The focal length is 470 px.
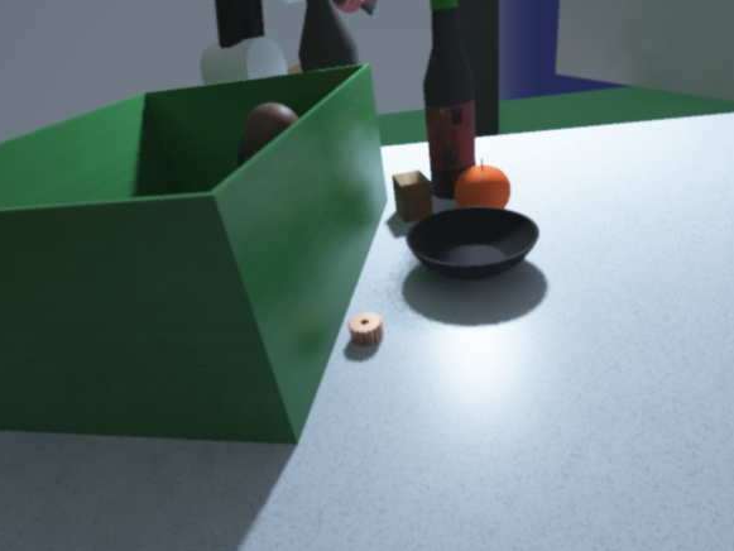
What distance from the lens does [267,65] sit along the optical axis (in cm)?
68.0

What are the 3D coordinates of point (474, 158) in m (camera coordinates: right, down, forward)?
(0.136, -0.147, 0.591)

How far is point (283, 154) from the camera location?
0.294 metres

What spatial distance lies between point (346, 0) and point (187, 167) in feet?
1.336

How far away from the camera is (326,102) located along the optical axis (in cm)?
38.2

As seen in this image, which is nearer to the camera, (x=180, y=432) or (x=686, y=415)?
(x=686, y=415)

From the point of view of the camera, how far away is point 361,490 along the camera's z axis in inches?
10.43

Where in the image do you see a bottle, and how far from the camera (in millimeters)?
[447,99], 542 millimeters

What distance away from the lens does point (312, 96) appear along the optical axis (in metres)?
0.576

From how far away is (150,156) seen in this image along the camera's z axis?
0.619 meters

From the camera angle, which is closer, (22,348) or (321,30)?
(22,348)

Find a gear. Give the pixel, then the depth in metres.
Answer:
(365, 329), 0.370 metres

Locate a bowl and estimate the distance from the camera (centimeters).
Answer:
(473, 242), 48.6 centimeters

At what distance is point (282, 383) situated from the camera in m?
0.280

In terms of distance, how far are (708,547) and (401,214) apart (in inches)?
16.87

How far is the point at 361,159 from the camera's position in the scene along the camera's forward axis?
1.622ft

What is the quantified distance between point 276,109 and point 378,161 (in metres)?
0.164

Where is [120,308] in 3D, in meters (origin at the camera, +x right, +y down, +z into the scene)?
(-0.137, 0.019, 0.264)

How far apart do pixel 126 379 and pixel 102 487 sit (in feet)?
0.225

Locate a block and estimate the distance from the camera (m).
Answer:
[412,195], 0.547 m

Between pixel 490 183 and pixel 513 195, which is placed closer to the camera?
pixel 490 183
